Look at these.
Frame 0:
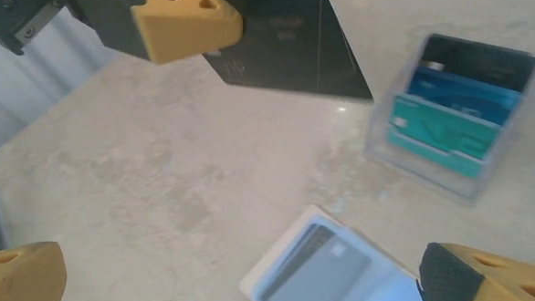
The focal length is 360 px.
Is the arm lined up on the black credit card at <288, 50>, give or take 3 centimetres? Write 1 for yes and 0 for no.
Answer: 0
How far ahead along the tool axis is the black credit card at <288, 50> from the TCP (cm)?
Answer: 6.2
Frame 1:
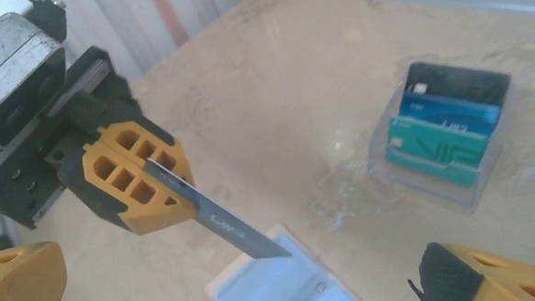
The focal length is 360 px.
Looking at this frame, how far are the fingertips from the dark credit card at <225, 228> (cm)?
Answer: 10.1
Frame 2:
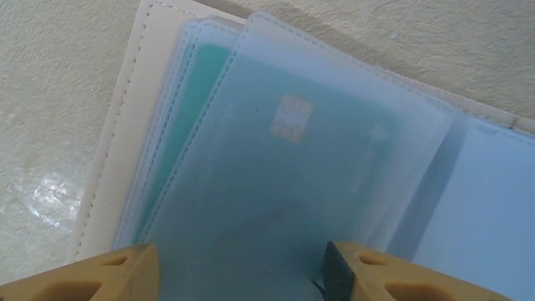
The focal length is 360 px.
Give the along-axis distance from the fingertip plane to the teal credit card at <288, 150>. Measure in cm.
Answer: 1.5
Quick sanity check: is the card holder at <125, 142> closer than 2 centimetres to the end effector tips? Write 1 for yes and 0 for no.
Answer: 0
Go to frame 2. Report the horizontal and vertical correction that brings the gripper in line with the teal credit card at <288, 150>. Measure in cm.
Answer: right 1.2, up 2.4
